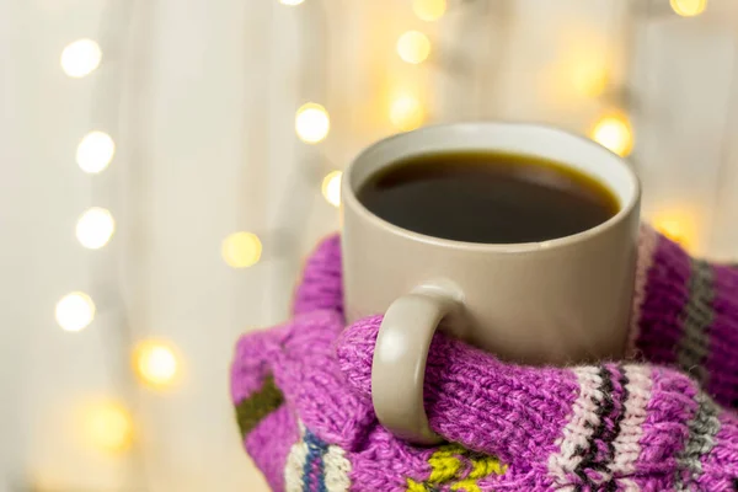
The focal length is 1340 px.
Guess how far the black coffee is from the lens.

about 44.4 cm

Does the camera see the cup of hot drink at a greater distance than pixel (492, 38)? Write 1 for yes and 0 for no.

0

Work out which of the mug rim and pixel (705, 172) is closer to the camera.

the mug rim

